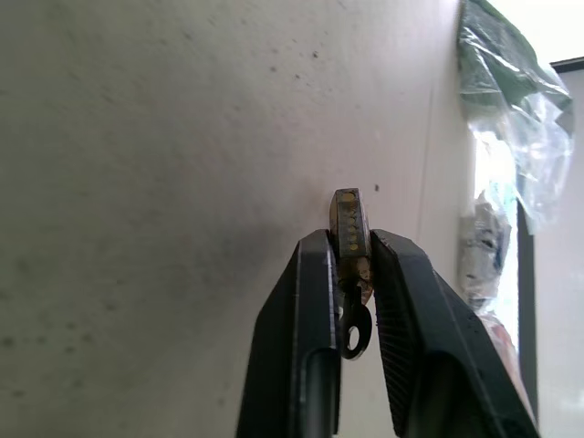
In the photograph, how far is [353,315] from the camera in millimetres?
86

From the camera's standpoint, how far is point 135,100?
7.2 cm

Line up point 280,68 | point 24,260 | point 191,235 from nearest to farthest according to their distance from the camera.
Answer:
point 24,260
point 191,235
point 280,68

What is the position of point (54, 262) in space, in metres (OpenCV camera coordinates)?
(-0.040, 0.007, 0.061)

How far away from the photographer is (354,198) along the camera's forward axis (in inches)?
3.99

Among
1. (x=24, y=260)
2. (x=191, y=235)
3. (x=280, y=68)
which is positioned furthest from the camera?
(x=280, y=68)

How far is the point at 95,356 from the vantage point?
0.215 ft

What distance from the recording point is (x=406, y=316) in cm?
6.3

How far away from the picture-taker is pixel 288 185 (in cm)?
11.9

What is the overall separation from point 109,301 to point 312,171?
0.277ft

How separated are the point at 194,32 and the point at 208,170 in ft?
0.107

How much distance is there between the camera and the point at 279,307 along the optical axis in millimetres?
67

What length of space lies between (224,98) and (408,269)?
0.062 metres

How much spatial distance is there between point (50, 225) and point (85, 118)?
2.0 centimetres

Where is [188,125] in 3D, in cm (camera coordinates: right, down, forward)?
(-2.3, -2.1, 8.2)

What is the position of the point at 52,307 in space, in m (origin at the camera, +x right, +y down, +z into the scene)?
(-0.040, 0.015, 0.061)

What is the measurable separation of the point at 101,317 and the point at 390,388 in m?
0.058

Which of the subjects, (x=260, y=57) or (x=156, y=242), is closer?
(x=156, y=242)

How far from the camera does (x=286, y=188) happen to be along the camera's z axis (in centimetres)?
11.7

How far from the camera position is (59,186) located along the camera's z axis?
6.1 cm

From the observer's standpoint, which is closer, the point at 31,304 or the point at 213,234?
the point at 31,304

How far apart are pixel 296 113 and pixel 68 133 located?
0.077 metres

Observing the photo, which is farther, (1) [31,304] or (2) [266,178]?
(2) [266,178]
